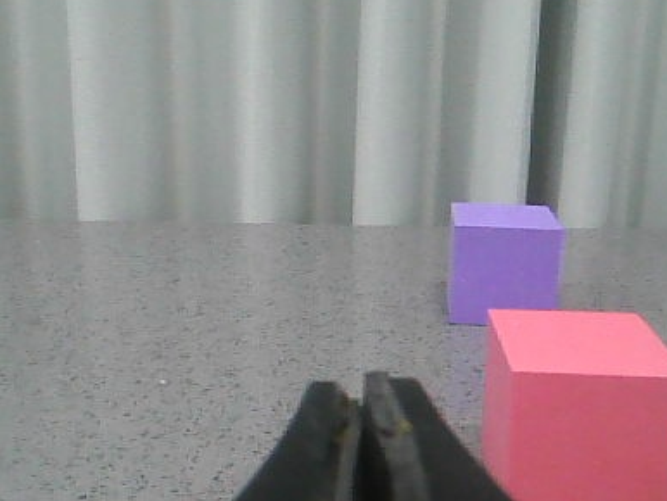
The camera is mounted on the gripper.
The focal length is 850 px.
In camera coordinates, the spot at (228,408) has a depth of 387 millimeters.
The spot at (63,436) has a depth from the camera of 363 millimeters.
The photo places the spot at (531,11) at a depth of 675 millimeters.
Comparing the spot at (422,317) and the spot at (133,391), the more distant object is the spot at (422,317).
